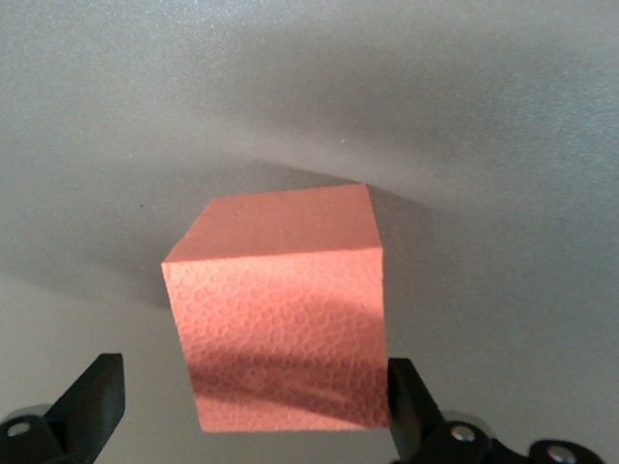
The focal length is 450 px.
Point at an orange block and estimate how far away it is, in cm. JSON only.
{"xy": [274, 276], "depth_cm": 11.9}
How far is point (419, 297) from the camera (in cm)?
18.5
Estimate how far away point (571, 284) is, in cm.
17.7
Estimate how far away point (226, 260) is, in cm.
11.9
